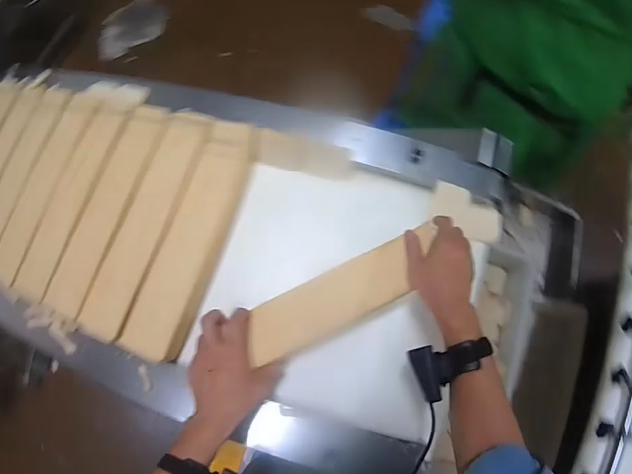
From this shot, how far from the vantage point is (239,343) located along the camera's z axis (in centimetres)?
51.4

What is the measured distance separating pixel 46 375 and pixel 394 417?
1576 mm

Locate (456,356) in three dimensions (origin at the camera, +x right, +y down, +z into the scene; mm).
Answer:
(164, 139, 456)

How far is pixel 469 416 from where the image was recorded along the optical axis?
41.8cm

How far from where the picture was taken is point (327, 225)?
0.615m

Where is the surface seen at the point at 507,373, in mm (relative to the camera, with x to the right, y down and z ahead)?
(537, 385, 1045)

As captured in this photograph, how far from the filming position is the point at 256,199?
0.641m

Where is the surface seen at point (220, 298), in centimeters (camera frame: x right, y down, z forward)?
(-14.0, 8.9, 59.7)

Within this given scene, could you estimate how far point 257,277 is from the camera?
0.597 metres

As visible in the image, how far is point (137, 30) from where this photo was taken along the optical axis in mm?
1665

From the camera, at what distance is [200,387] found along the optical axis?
483 mm

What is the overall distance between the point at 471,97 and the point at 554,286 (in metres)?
1.254

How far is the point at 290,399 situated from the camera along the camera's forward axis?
56.4 centimetres

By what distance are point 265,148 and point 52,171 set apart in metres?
0.397

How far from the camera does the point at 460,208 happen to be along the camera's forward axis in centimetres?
61.8
